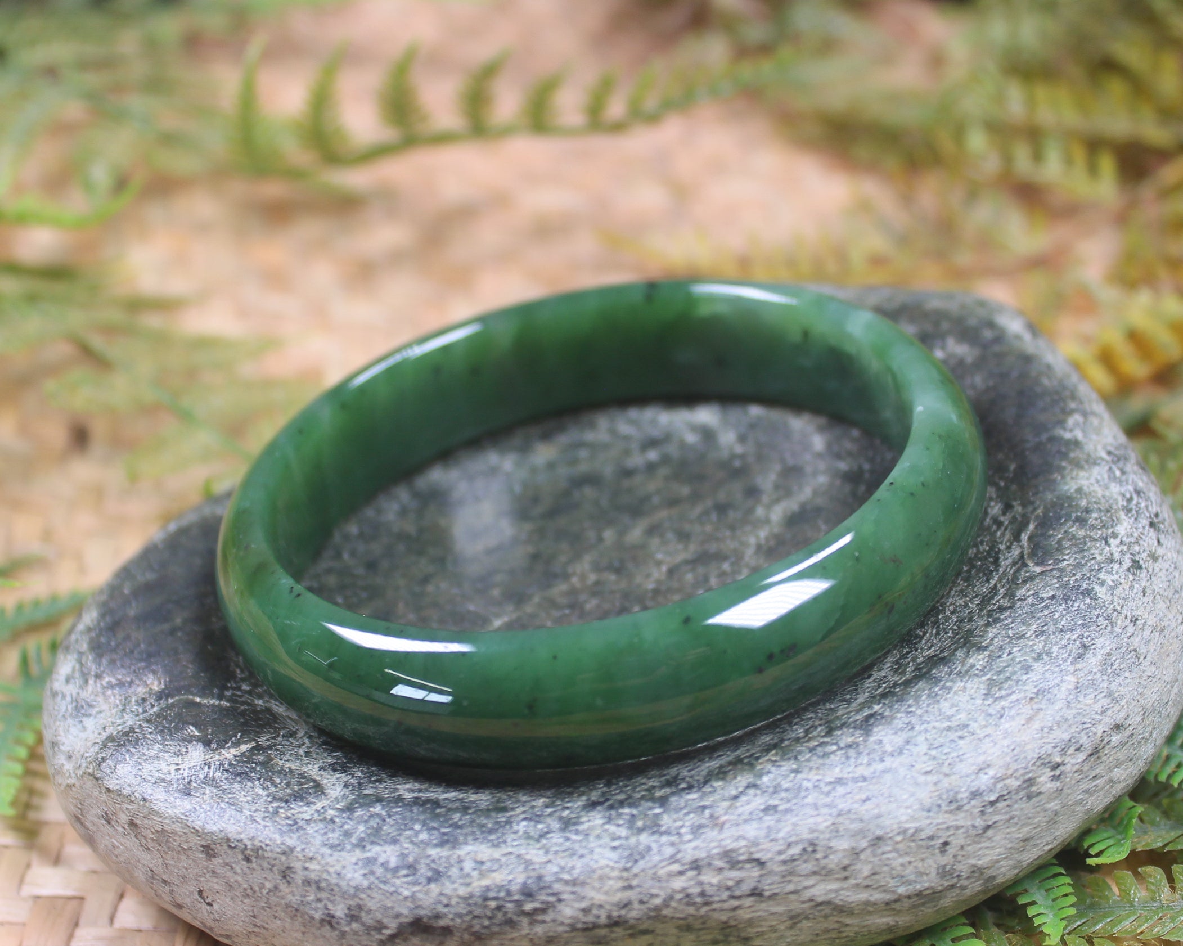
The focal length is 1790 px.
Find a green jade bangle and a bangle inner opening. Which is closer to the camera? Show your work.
Green jade bangle: at (614, 654), depth ≈ 15.1 cm
Bangle inner opening: at (596, 514), depth ≈ 19.0 cm
Compare the depths: 15.1 < 19.0
Closer: green jade bangle
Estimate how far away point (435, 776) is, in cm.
16.0
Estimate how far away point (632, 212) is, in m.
0.27
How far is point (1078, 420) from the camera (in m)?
0.18
